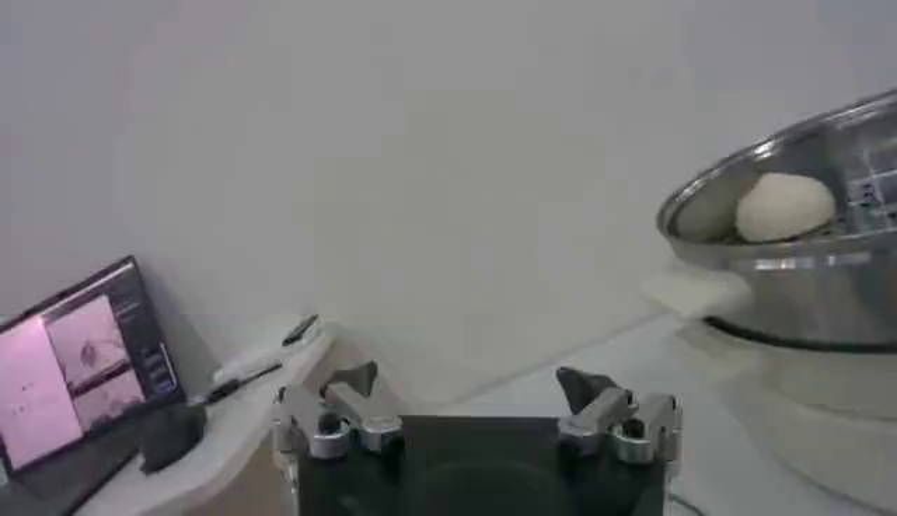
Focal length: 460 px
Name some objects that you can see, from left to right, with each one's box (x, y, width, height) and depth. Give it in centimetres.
laptop: [0, 257, 185, 259]; 72.6 cm
black computer mouse: [140, 405, 66, 69]; 51.2 cm
metal steamer pot: [645, 90, 252, 329]; 27.4 cm
white steamed bun: [736, 172, 99, 71]; 40.8 cm

